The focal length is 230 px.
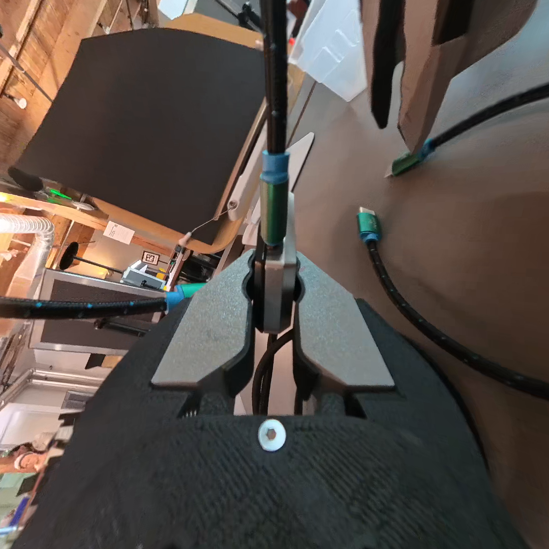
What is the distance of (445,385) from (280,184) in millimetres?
132

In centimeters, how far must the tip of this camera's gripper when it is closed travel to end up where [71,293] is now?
76.1

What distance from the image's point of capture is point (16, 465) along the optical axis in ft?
12.007

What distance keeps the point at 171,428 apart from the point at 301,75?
17.13 inches

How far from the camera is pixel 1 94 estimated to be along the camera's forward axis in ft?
10.230

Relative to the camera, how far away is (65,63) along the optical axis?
3.750 meters

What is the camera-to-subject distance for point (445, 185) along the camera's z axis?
16.4cm

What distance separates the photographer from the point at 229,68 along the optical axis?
33.5cm

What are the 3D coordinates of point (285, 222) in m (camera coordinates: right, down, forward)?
(0.004, -0.020, 0.091)

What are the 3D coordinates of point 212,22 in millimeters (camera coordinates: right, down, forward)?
(-95, -385, 352)

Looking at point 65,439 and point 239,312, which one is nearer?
point 239,312

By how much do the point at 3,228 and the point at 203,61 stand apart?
4.150 meters

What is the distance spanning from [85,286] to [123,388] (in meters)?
0.775

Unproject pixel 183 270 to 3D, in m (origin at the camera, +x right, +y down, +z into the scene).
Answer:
(-1.082, -0.043, 2.746)

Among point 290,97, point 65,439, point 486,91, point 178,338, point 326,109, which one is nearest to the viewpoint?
point 178,338

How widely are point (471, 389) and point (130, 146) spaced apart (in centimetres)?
46.4

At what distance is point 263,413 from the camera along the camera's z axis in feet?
0.473

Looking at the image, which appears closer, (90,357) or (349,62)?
(349,62)

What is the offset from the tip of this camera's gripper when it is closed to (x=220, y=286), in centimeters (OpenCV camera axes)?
(-2.3, 2.0, -5.2)

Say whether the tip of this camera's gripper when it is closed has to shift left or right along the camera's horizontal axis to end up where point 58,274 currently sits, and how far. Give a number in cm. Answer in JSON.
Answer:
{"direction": "left", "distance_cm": 58.7}

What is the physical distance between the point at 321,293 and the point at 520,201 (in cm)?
12.5

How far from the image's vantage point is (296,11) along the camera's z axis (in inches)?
78.87

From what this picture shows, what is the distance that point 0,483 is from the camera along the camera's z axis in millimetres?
4114

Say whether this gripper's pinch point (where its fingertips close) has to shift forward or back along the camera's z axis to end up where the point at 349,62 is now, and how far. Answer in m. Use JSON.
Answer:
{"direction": "forward", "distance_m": 0.134}

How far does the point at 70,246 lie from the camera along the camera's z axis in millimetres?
2994

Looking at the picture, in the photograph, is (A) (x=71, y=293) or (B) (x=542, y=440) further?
(A) (x=71, y=293)

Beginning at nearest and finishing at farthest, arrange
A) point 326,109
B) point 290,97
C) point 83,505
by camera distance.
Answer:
point 83,505 < point 290,97 < point 326,109
